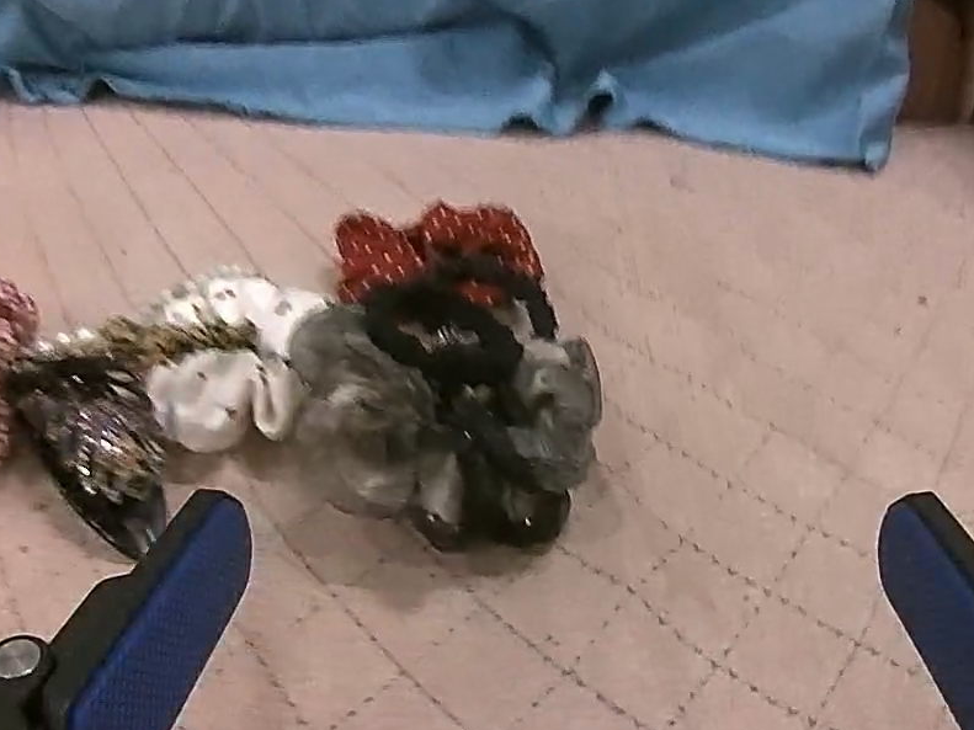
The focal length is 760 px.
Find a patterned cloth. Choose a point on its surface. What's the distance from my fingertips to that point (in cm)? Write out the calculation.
Where the fingertips would meet: at (573, 485), depth ≈ 12.9 cm
Patterned cloth: at (378, 251), depth ≈ 33.2 cm
Forward = object depth − fingertip depth = 33.2 − 12.9 = 20.3 cm
Right of the fingertips ≈ -8.5 cm
Down from the fingertips ≈ -4.8 cm
Distance = √(forward² + right² + down²) = √(20.3² + (-8.5)² + (-4.8)²) = 22.5 cm
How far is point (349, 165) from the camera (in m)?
0.454
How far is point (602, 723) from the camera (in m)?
0.184
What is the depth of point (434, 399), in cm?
22.9
